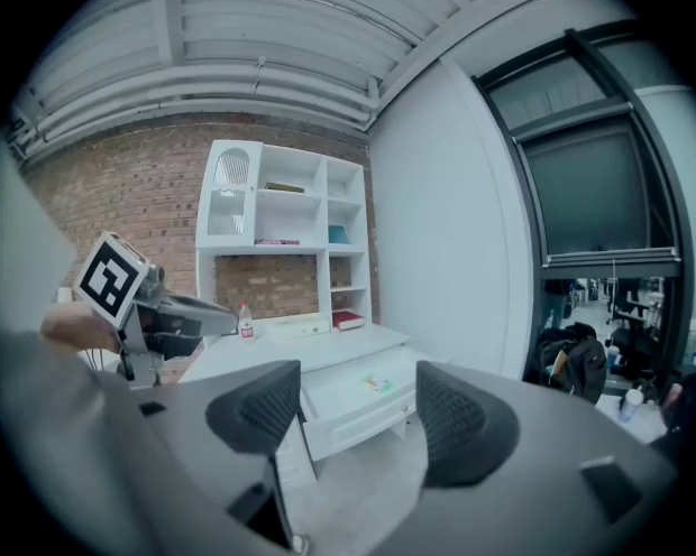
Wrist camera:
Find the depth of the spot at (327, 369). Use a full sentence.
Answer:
The z-distance from the camera to the spot at (327, 369) is 656 mm.
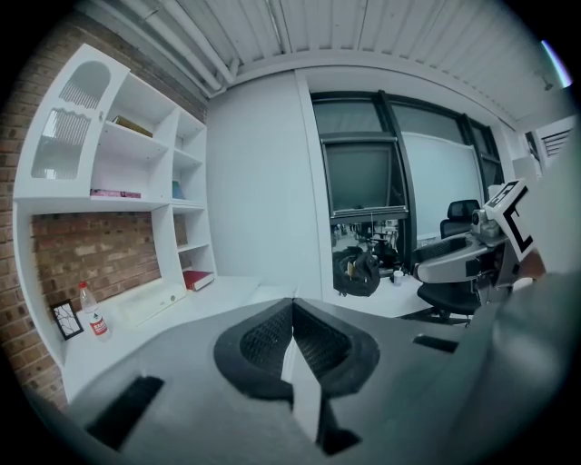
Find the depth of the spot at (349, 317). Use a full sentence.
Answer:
The z-distance from the camera to the spot at (349, 317) is 69 mm.
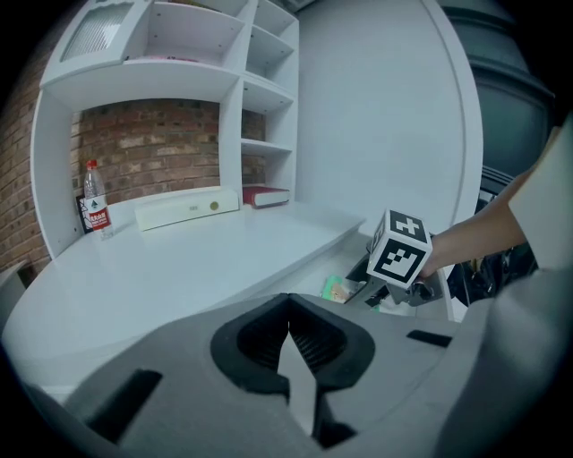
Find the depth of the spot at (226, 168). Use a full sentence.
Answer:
The z-distance from the camera to the spot at (226, 168) is 519 mm.
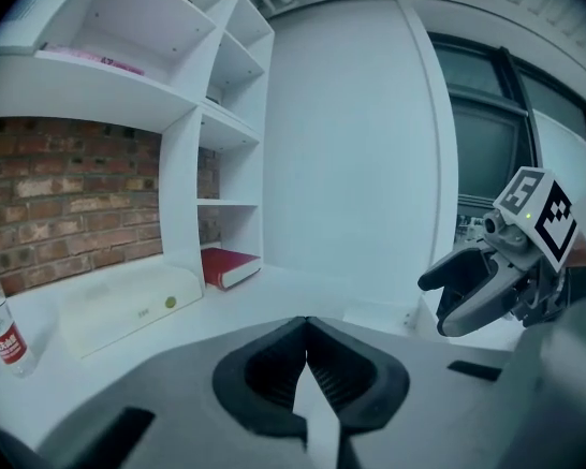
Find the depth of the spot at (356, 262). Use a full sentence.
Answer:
The z-distance from the camera to the spot at (356, 262) is 799 mm.
